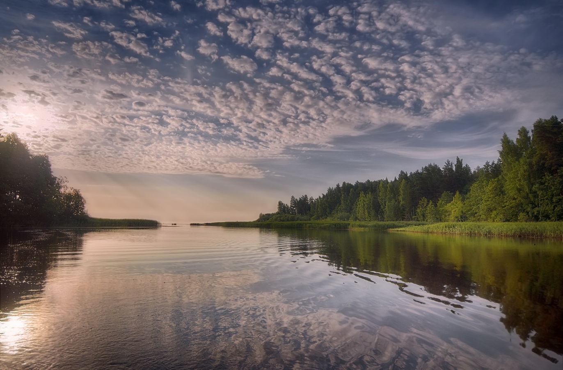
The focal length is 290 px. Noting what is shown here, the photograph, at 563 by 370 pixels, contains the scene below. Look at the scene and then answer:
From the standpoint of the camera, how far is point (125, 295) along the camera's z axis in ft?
34.9

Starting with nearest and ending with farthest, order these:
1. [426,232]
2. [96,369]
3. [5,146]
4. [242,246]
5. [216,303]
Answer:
[96,369] < [216,303] < [242,246] < [5,146] < [426,232]

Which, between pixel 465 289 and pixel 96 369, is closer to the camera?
pixel 96 369

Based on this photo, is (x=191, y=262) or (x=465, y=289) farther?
(x=191, y=262)

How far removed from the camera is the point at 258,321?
8.39 m

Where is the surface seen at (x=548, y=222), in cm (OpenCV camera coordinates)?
(4537, 639, 5006)

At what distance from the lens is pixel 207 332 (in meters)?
7.34

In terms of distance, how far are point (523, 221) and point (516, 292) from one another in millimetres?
68865

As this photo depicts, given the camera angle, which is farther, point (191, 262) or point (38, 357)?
point (191, 262)

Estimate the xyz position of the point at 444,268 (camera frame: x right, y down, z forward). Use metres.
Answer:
(10.29, 5.24, 18.56)

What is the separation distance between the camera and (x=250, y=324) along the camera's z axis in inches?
320

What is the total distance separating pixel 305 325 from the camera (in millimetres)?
8211

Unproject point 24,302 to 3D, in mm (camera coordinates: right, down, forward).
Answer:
(-8263, 3798, 9469)

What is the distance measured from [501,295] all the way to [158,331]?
12519 millimetres

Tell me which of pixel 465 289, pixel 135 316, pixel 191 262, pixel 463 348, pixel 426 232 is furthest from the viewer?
pixel 426 232

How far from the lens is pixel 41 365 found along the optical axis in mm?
5445

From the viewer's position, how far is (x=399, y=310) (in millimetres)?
9695

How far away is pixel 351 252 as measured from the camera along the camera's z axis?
28094 millimetres

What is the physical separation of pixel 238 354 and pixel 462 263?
19677 millimetres

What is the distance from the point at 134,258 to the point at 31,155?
225 feet

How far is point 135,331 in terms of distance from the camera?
7238 mm

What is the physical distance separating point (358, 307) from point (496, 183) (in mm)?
87455

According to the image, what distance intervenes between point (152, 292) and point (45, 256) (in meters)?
15.0
